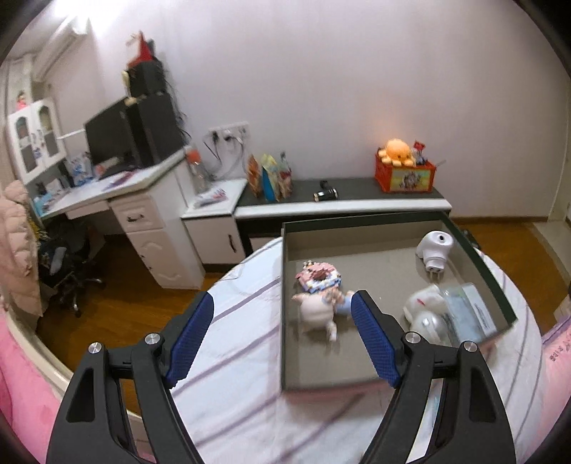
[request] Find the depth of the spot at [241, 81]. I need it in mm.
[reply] Close to 987 millimeters.
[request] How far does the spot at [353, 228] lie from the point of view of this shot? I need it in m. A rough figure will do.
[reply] The spot at [353, 228] sits about 0.33 meters away.
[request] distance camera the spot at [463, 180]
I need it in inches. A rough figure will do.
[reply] Estimated at 46 inches.
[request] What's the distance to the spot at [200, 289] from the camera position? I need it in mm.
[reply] Approximately 1251 millimeters.
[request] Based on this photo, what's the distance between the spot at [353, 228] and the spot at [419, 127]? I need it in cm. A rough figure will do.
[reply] It comes to 121 centimeters.
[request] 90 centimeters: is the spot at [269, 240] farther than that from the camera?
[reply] yep
